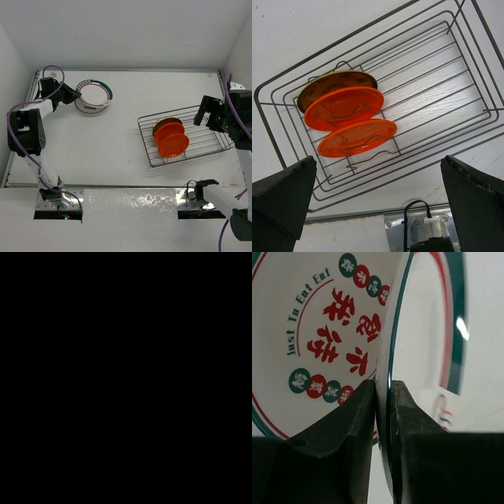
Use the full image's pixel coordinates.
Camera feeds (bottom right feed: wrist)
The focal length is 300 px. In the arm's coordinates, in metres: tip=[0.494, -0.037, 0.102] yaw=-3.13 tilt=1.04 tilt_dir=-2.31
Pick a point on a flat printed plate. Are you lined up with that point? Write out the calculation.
Flat printed plate: pixel (299, 342)
Where the gripper would land, going straight down: (295, 362)
Offset right in the image ≈ 0.004 m
Offset up in the image ≈ 0.013 m
Image right, in the arm's axes = (cos(yaw), sin(yaw)) = (cos(-3.13), sin(-3.13)) = (-1.000, -0.012)
Image up, in the arm's axes = (-sin(yaw), cos(yaw)) = (0.012, -1.000)
Move = offset right × image right + offset up × image up = 0.004 × (-1.000, -0.012) + 0.013 × (0.012, -1.000) = (-0.004, -0.013) m
Goal = tip + move = (0.494, -0.037) + (-0.004, -0.013) = (0.490, -0.050) m
Distance to move = √((-0.004)² + (-0.013)²) = 0.014 m
Lined up (within 0.02 m)? 0.014 < 0.02, so yes
